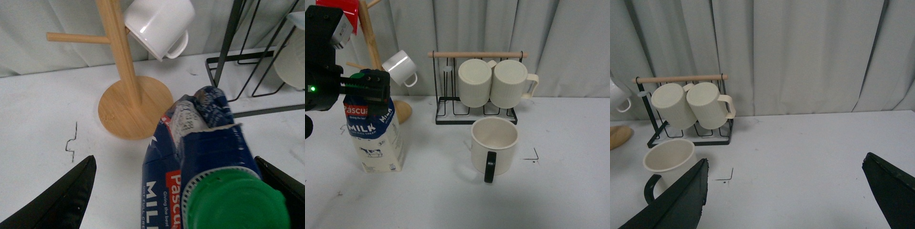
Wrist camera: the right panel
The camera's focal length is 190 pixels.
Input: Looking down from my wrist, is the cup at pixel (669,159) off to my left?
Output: yes
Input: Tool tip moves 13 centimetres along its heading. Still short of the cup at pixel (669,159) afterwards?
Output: yes
